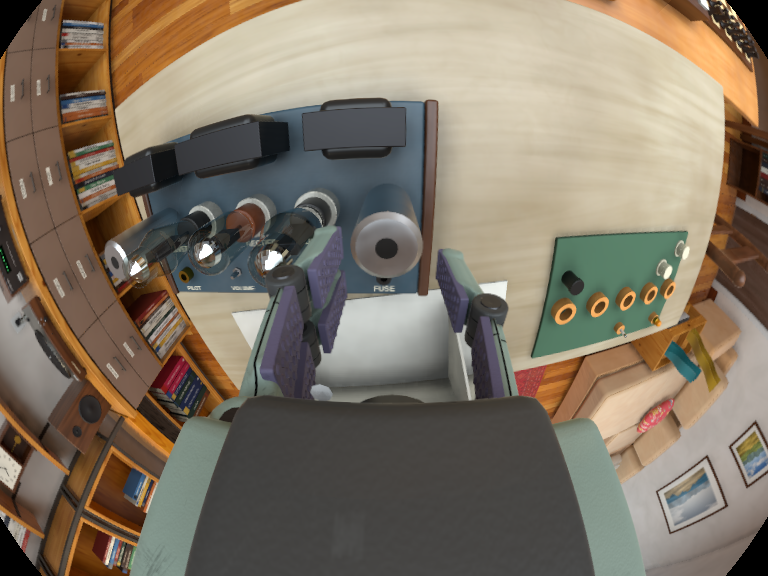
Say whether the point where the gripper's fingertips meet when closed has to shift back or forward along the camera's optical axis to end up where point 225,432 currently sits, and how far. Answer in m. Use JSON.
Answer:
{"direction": "back", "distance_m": 0.095}

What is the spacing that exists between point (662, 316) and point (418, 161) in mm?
664

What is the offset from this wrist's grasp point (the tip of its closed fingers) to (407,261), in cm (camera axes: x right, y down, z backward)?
(1.1, -1.2, -3.4)

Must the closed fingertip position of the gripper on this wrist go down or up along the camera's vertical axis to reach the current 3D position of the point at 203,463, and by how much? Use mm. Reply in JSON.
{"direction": "down", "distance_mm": 34}

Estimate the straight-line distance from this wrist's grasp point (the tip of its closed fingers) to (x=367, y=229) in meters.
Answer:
0.04

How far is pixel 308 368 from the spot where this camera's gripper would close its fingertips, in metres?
0.06

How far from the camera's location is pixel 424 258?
0.895 feet

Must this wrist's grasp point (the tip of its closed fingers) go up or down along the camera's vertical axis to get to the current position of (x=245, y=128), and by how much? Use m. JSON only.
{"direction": "up", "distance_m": 0.110}

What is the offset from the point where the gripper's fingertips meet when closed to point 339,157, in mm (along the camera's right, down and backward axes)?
(-35, -89, -43)

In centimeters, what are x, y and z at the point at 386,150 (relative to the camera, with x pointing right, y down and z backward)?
(0.2, -9.6, -17.1)

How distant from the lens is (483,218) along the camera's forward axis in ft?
0.99

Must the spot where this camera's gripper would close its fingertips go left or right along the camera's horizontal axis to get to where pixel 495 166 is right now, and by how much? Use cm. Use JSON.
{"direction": "right", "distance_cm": 12.3}

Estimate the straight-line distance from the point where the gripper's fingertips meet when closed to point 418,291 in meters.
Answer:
0.17

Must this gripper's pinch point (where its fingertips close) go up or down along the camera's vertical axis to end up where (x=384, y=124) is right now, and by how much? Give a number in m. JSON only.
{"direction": "up", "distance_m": 0.103}

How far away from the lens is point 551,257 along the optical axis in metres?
0.33

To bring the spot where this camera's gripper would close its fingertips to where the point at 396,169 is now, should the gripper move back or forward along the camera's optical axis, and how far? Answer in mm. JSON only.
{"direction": "forward", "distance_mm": 95}

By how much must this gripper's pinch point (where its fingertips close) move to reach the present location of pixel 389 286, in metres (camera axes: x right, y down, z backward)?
(0.003, 0.003, -0.161)

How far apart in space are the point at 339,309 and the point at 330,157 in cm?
11.3

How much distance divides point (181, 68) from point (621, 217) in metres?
0.64

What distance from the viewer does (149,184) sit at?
0.548 feet
